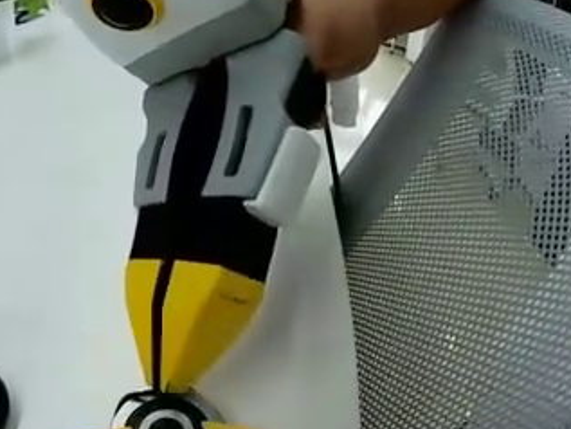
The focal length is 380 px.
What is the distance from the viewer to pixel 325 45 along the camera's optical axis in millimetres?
167

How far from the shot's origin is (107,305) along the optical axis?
0.554ft

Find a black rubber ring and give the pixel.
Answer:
(193, 413)

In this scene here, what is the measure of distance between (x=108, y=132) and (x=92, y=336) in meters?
0.22

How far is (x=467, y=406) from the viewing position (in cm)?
14.5

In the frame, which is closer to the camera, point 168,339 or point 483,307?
point 168,339

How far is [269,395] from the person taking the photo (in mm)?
149

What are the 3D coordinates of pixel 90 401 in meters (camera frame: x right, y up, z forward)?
(-0.077, -0.077, 0.129)

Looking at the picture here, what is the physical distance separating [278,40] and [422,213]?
14.2cm

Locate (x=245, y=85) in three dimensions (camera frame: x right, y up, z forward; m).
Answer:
(-0.012, 0.045, 0.129)

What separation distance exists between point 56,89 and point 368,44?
15.83 inches

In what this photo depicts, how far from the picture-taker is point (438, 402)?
6.10 inches

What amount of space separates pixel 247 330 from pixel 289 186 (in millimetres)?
84

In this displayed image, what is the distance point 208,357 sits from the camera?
120 mm

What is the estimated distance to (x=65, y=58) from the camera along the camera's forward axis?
1.725 ft

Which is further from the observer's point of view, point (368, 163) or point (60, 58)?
point (60, 58)

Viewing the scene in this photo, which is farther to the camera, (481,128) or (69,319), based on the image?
(481,128)

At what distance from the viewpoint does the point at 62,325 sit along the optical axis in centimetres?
15.4
